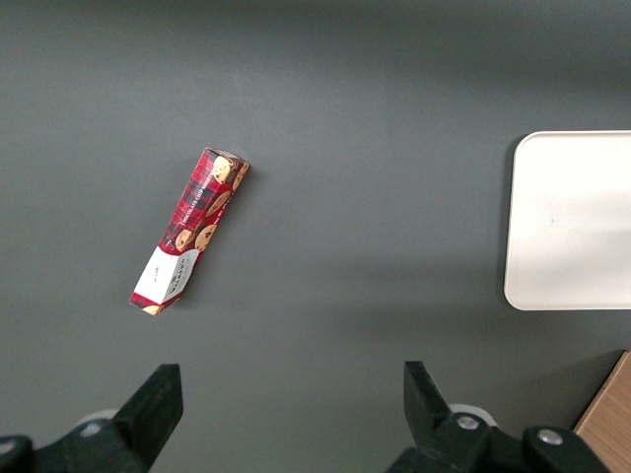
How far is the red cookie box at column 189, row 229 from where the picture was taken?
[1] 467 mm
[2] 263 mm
1
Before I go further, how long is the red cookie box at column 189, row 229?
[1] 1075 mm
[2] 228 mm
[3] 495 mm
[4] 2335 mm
2
